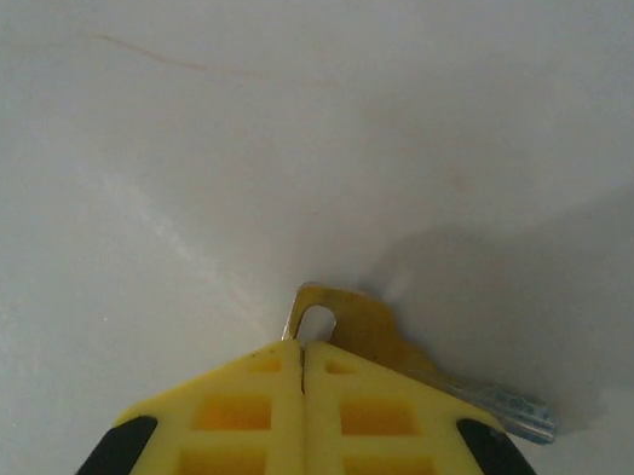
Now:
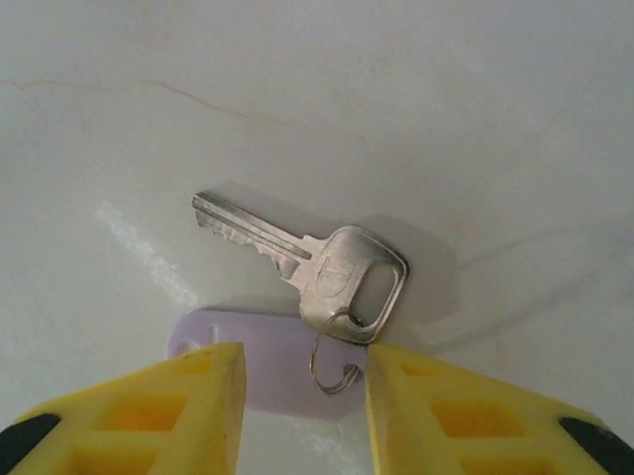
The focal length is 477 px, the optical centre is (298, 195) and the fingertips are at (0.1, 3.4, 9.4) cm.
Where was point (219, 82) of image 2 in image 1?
[169, 30]
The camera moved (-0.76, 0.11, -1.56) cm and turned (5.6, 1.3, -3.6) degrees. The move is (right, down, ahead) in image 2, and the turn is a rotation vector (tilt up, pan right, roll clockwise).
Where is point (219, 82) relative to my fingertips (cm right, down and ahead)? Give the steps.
Match in image 1: (169, 30)
Lens distortion: small
With the camera's turn undone = (169, 30) rotated by (-5.6, -1.3, 3.6) degrees = (170, 72)
Parallax in x = 170 - 219 = -49 px
Pixels from centre = 170 - 298 = -128 px
Depth = (focal length * move right - pixels from centre * move ahead) / parallax = (477 * (-0.76) - (-128) * (-1.56)) / (-49) = (-362.52 - 199.68) / (-49) = -562.2 / (-49) = 11.5 cm
Right of the camera = (x - centre x) * depth / focal length = (219 - 298) * 11.5 / 477 = -1.9 cm
Down from the camera = (y - centre y) * depth / focal length = (82 - 195) * 11.5 / 477 = -2.7 cm
From the fingertips = (right, down, depth) - fingertips = (-1.9, -2.7, 11.5) - (0.1, 3.4, 9.4) = (-2.0, -6.1, 2.1) cm
Between the fingers? no
